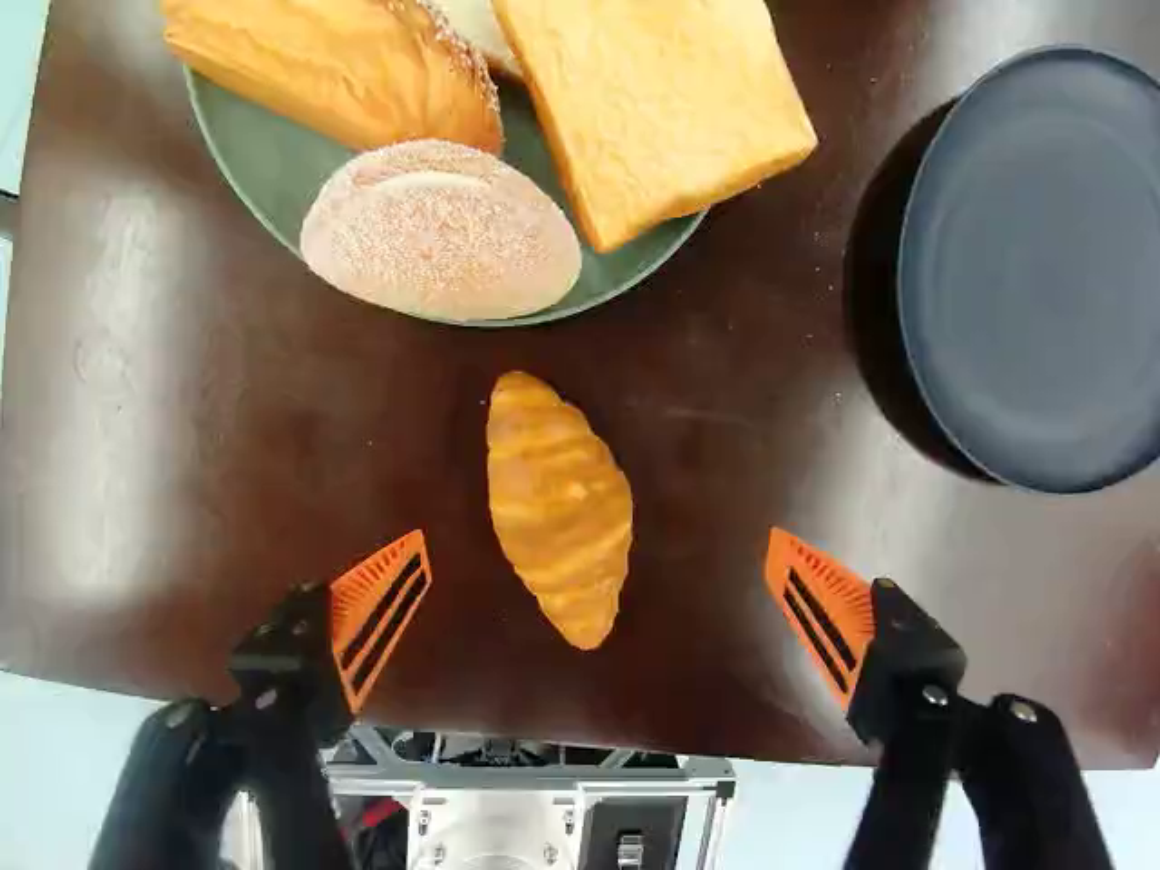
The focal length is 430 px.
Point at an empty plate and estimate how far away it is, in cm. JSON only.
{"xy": [1043, 272], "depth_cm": 25.1}
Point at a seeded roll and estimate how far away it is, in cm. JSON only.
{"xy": [441, 231], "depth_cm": 15.6}
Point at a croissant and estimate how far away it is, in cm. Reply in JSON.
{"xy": [562, 510], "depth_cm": 19.5}
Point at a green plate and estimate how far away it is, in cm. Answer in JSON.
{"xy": [633, 272], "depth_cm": 21.4}
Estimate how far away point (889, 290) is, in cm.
24.6
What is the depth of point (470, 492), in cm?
23.4
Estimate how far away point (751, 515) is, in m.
0.254
